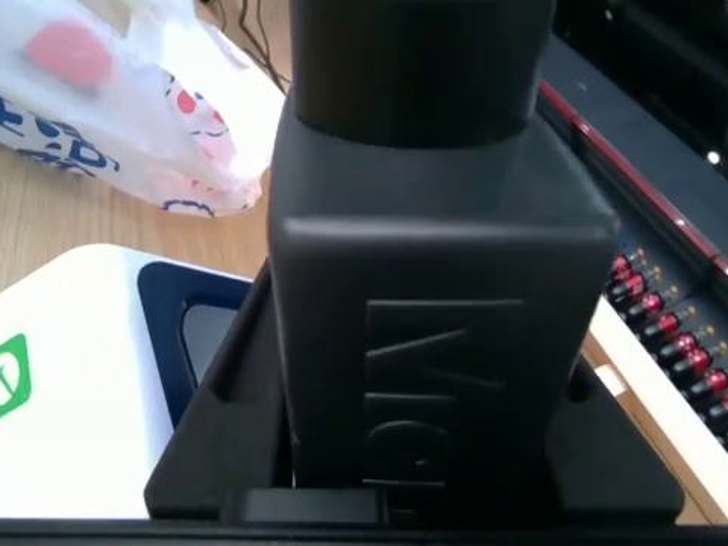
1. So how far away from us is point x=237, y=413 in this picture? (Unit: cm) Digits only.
7.5
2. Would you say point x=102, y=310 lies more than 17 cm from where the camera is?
no
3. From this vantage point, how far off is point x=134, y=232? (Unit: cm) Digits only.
23.3
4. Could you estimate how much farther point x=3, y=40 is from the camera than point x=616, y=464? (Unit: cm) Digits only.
7.7
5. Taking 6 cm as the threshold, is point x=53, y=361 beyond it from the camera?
yes
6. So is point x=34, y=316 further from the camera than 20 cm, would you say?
no
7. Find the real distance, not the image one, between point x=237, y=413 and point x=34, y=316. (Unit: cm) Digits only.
7.3
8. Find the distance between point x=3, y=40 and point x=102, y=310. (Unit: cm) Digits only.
10.3
